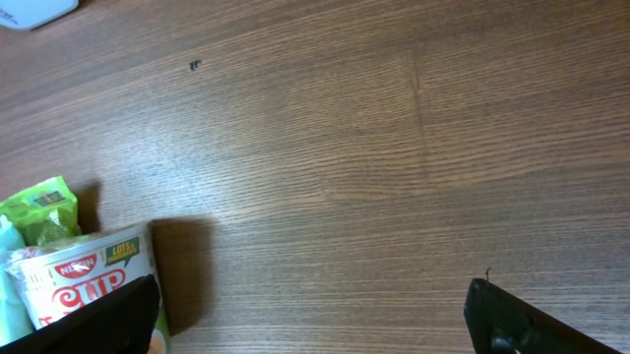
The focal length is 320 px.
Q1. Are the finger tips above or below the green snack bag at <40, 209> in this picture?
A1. below

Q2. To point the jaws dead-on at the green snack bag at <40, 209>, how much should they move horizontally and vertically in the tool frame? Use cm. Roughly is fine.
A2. left 24, down 7

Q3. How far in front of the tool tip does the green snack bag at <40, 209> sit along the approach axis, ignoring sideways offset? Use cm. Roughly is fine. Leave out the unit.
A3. 17

